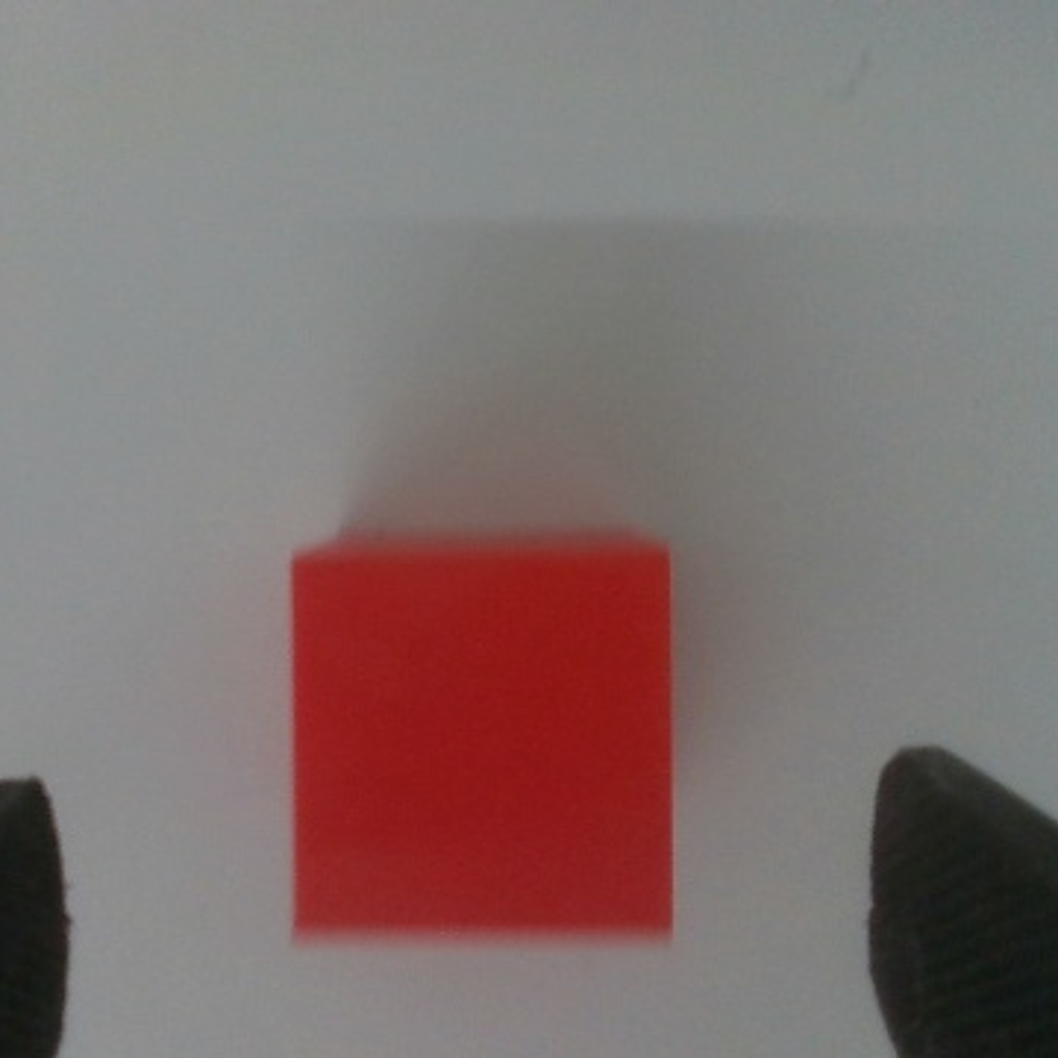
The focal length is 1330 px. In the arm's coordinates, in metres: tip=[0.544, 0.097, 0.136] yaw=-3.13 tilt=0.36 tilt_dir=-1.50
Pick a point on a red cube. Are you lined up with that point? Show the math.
Red cube: pixel (483, 739)
Going straight down, the gripper lands at: (478, 768)
Gap right in the picture ≈ 0.001 m
Gap up in the picture ≈ 0.003 m
Picture right, in the arm's axes = (cos(yaw), sin(yaw)) = (cos(-3.13), sin(-3.13)) = (-1.000, -0.012)
Picture up, in the arm's axes = (-sin(yaw), cos(yaw)) = (0.012, -1.000)
Move = gap right × picture right + gap up × picture up = 0.001 × (-1.000, -0.012) + 0.003 × (0.012, -1.000) = (-0.001, -0.003) m
Goal = tip + move = (0.544, 0.097) + (-0.001, -0.003) = (0.543, 0.094) m
Length of the move = √((-0.001)² + (-0.003)²) = 0.003 m
Lined up (within 0.02 m)? 0.003 < 0.02, so yes
